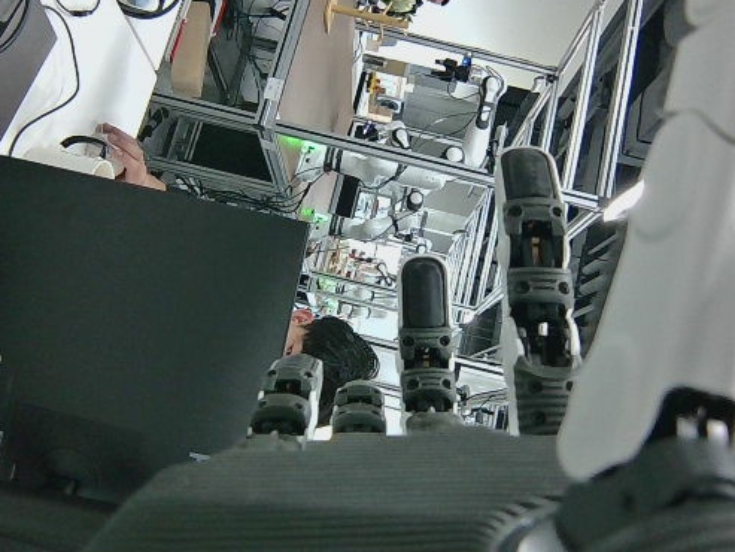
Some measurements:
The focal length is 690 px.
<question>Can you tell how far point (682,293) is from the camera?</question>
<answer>I'd estimate 0.074 m.</answer>
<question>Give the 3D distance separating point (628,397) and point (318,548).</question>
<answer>~0.038 m</answer>
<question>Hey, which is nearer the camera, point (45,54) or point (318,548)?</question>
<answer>Point (318,548) is the nearer one.</answer>
